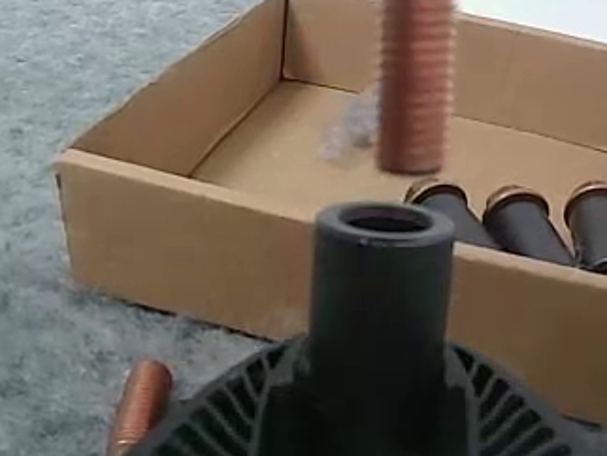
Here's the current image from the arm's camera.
[request] The loose copper bolt at (142, 406) is how far from the camera?
[reply] 200 millimeters
[request] Find the real distance, not the image one, between the black sleeve at (379, 291) and the loose copper bolt at (142, 406).
[reply] 107 millimeters
[request] From this vantage point, how far off is the black sleeve at (379, 291)?
[reply] 108 millimeters
